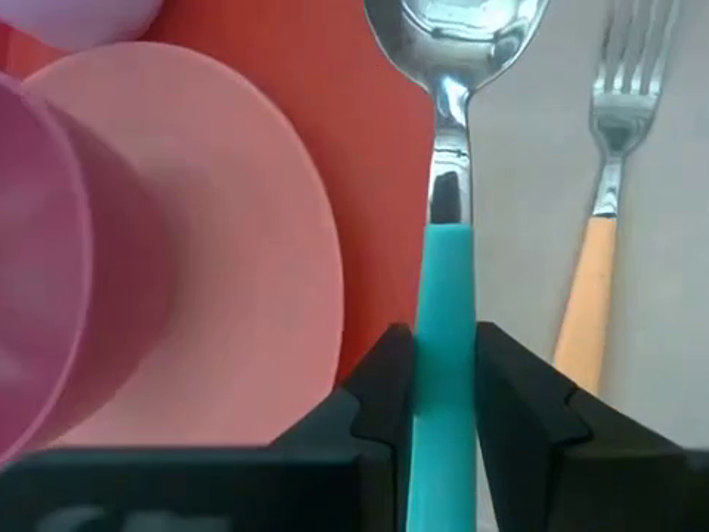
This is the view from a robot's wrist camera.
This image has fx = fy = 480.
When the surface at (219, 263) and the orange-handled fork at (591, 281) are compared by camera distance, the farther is the surface at (219, 263).
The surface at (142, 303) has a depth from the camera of 18.7 cm.
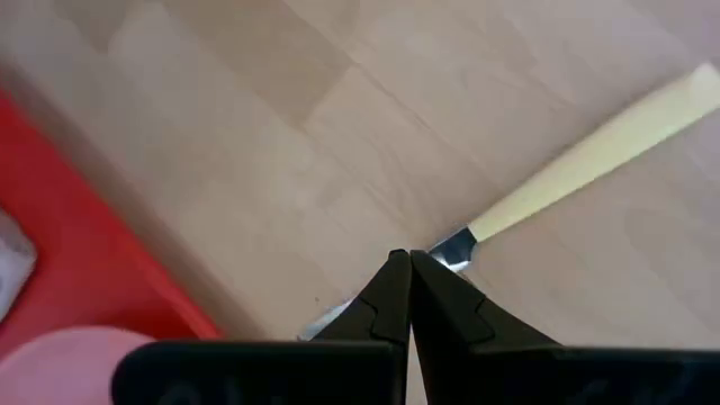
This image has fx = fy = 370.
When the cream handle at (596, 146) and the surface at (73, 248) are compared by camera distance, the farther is the surface at (73, 248).
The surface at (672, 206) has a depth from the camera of 15.8 cm.
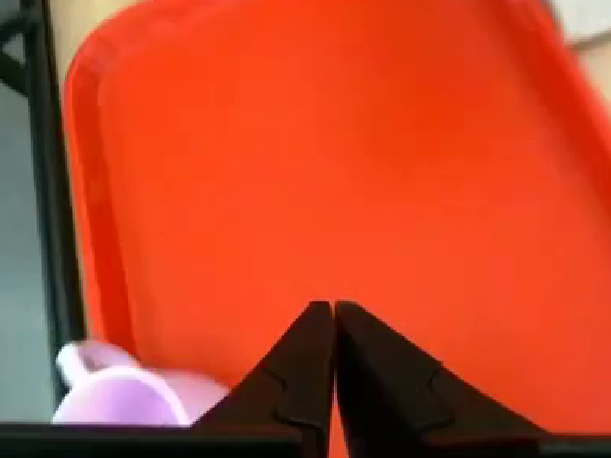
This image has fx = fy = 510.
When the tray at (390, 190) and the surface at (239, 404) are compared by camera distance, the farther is the tray at (390, 190).
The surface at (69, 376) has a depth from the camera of 27.0 cm.
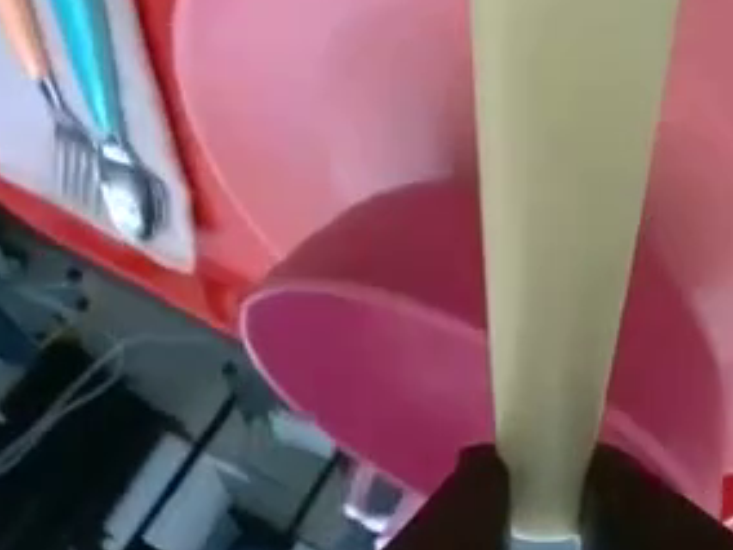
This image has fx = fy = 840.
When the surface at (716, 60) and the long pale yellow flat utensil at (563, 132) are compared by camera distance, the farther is the surface at (716, 60).
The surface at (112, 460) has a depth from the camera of 439.3 cm.
